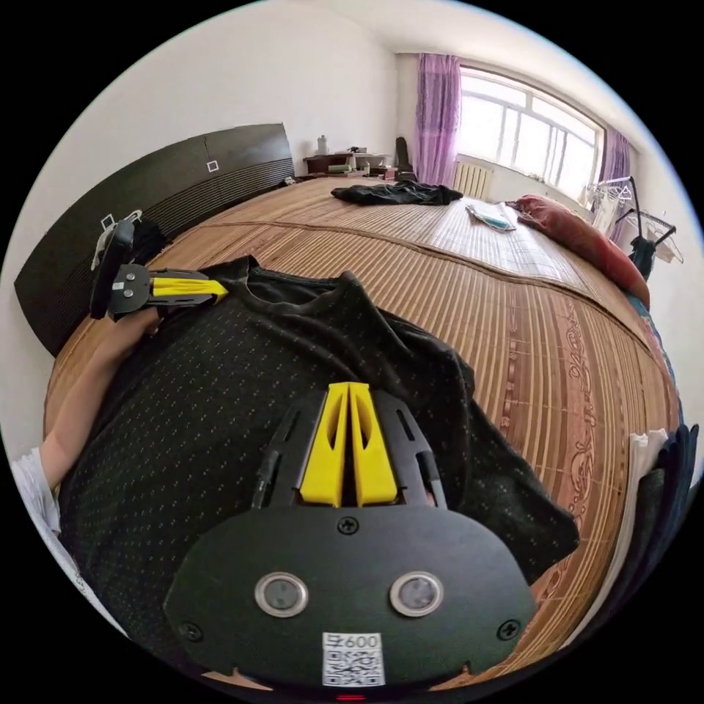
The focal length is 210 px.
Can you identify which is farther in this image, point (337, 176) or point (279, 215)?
point (337, 176)

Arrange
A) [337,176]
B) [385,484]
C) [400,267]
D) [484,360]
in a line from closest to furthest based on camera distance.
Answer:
1. [385,484]
2. [484,360]
3. [400,267]
4. [337,176]

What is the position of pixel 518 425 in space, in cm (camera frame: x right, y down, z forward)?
(17.0, 6.7, 16.7)

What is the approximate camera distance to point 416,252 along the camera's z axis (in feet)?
1.195

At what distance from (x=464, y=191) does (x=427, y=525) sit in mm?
4179

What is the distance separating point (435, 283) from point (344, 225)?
11.99 inches

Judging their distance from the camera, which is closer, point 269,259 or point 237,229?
point 269,259

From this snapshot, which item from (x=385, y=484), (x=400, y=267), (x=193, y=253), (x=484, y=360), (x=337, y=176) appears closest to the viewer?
(x=385, y=484)

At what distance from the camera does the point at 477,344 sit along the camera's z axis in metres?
0.229

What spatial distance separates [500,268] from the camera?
12.99 inches

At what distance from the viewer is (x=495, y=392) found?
191mm

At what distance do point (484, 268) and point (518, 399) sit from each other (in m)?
0.281

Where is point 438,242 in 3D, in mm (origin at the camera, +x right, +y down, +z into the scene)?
(189, -265, 394)

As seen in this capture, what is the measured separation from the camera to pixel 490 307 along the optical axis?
26.8 cm

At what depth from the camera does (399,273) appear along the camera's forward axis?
1.051 feet

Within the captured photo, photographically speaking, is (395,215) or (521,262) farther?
(395,215)

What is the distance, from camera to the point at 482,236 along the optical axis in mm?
445

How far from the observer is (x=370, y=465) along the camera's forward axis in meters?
0.069

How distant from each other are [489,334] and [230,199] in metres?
1.713

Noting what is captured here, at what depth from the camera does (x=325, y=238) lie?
0.411m

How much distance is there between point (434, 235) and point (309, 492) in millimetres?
547

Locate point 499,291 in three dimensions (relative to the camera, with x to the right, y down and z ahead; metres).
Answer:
(0.250, -0.120, 0.292)

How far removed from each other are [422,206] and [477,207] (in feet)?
0.932
